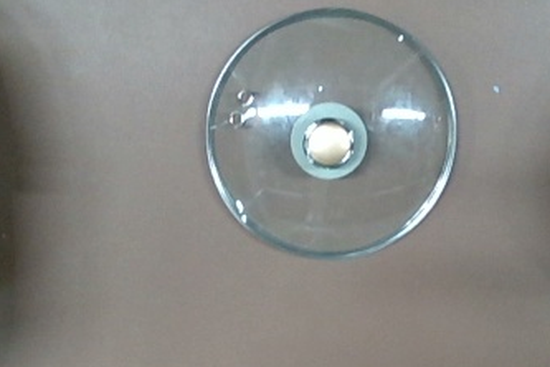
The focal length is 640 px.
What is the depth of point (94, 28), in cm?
60.6
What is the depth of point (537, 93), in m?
0.607
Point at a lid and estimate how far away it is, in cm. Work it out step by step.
Position in the image: (332, 113)
Edges: (207, 133), (455, 133)
Apparent span = 455 - 207 = 248 px
Real span ~ 24.0 cm
Depth = focal length * real span / apparent span = 640 * 24.0 / 248 = 61.9 cm
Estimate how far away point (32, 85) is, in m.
0.619
